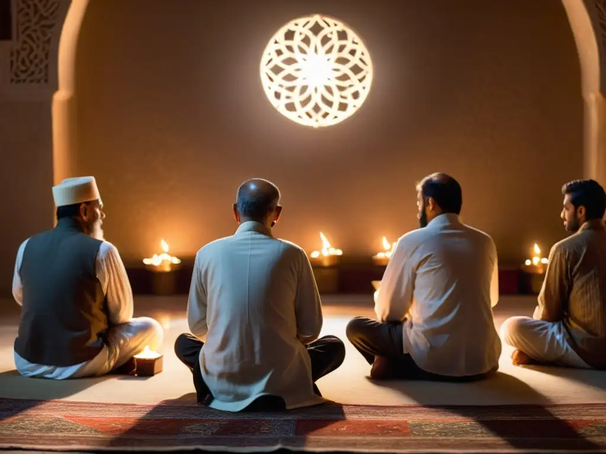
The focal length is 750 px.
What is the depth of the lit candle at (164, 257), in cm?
680.9
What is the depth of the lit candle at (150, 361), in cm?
377.7
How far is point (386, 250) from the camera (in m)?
6.87
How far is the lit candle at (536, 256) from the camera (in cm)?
673.0
